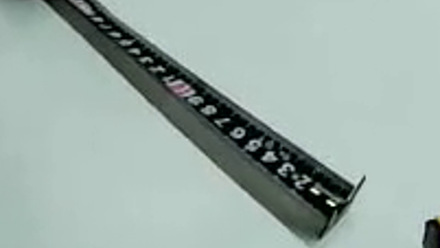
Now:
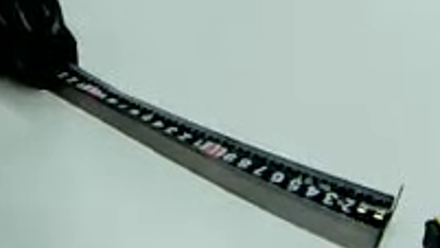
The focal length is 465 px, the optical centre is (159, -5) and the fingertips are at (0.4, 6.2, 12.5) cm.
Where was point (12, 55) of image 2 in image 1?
out of view
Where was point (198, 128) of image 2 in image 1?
[173, 64]
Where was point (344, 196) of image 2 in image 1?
[302, 171]
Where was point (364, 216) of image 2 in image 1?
[316, 198]
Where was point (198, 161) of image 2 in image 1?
[164, 98]
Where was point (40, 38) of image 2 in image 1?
out of view
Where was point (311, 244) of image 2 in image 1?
[254, 214]
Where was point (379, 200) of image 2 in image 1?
[337, 186]
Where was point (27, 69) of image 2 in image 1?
out of view
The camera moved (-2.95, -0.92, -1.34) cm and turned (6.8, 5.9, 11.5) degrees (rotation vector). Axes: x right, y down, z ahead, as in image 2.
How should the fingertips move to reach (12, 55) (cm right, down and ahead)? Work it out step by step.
Match in image 1: out of view, so can't triangulate
Depth by eye ~ 32.6 cm
Right of the camera ~ -10.8 cm
Down from the camera ~ 4.4 cm
From the fingertips = (right, down, depth) - fingertips = (-10.8, 4.4, 32.6) - (0.4, 6.2, 12.5) = (-11.2, -1.8, 20.1) cm
Would the fingertips close on that exact spot? no
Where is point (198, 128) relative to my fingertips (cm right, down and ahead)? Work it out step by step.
Match in image 1: (173, 64)
Lens distortion: small
With the camera's turn undone = (173, 64) rotated by (-6.8, -5.9, -11.5) degrees = (145, 122)
Parallax in x = 145 - 198 = -53 px
Pixels from centre = 145 - 159 = -14 px
Depth = (focal length * move right - pixels from centre * move ahead) / parallax = (465 * (-2.95) - (-14) * (-1.34)) / (-53) = (-1371.75 - 18.76) / (-53) = -1390.51 / (-53) = 26.2 cm
Right of the camera ~ 2.2 cm
Down from the camera ~ 7.7 cm
From the fingertips = (right, down, depth) - fingertips = (2.2, 7.7, 26.2) - (0.4, 6.2, 12.5) = (1.8, 1.5, 13.7) cm
Would the fingertips close on that exact spot? no
